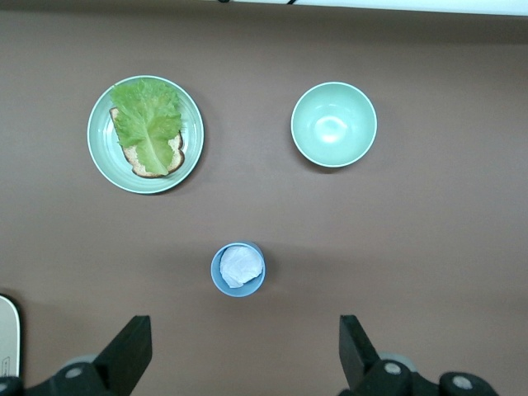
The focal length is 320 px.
Question: Sideways distance, fingertips to the green bowl at column 334, row 121 (cm)? A rough figure will do.
Answer: right 12

Question: How far is the sky-blue cup at column 250, row 286 from my fingertips (cm)? A rough figure will do. Number only.
Answer: 34

Question: What vertical offset, in the gripper frame, lies between the green bowl at column 334, row 121 and the gripper's approach axis (cm)? A rough figure will do.
Answer: up 16

Question: How far does the hand need to go straight ahead to be even with the green bowl at column 334, row 121 (cm)? A rough figure will do. Number only.
Answer: 39

